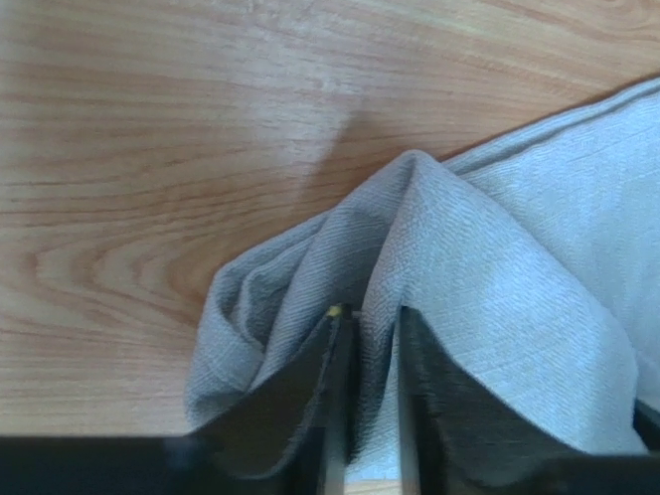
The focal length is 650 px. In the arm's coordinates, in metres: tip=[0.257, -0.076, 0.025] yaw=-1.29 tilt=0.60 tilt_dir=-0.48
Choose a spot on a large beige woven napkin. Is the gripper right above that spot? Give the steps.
Large beige woven napkin: pixel (579, 247)
Spot straight below the gripper: (342, 284)
Error right in the image ≈ 0.075 m
Error up in the image ≈ -0.003 m
Image right, in the arm's axes = (cos(yaw), sin(yaw)) = (cos(-1.29), sin(-1.29)) = (0.277, -0.961)
Image up, in the arm's axes = (-sin(yaw), cos(yaw)) = (0.961, 0.277)
Move = error right × image right + error up × image up = 0.075 × (0.277, -0.961) + (-0.003) × (0.961, 0.277) = (0.018, -0.073) m
Target = tip + move = (0.257, -0.076) + (0.018, -0.073) = (0.275, -0.149) m
Distance to move = √(0.018² + (-0.073)²) = 0.075 m
Lined up (within 0.02 m)? 0.075 ≥ 0.02, so no
